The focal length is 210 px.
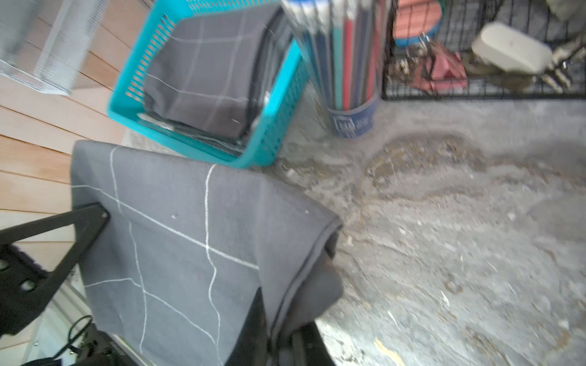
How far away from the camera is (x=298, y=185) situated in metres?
0.306

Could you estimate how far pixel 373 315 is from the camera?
0.759ft

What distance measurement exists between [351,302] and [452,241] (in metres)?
0.127

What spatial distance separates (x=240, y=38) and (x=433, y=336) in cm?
43.7

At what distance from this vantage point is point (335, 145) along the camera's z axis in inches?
11.72

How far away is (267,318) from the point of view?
0.068m

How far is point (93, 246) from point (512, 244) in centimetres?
38.9

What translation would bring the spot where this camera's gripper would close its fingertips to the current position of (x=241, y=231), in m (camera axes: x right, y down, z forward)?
(-0.023, -0.026, 0.013)

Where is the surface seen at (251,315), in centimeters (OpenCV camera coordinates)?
(-1.2, 4.5, 7.4)

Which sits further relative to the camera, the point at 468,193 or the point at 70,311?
the point at 70,311

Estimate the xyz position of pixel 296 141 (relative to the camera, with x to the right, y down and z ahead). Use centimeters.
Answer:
(1.8, -6.0, 32.7)

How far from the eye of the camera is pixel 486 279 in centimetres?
20.1

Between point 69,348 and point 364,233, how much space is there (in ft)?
1.881

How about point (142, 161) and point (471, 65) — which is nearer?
point (142, 161)

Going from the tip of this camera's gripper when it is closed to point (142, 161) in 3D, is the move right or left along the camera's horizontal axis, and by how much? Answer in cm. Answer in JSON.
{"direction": "left", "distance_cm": 9.1}

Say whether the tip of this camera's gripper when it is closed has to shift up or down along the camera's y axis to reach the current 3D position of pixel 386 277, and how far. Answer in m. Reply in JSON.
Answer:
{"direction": "down", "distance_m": 0.052}

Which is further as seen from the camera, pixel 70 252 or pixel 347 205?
pixel 347 205

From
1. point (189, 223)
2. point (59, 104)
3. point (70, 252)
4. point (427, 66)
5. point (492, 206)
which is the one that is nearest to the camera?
point (189, 223)

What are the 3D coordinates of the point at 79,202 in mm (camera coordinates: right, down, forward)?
(-174, 17, 173)

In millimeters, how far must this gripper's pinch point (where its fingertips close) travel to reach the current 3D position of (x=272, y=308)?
29

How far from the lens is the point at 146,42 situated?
0.377 m

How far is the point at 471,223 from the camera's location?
21.6cm

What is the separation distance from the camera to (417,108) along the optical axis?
26.3 centimetres

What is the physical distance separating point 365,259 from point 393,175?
0.340 ft

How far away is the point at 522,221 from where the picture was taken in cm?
20.1

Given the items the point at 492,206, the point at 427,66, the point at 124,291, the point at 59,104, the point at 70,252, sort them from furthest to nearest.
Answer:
the point at 59,104, the point at 427,66, the point at 492,206, the point at 124,291, the point at 70,252

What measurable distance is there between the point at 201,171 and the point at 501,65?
11.94 inches
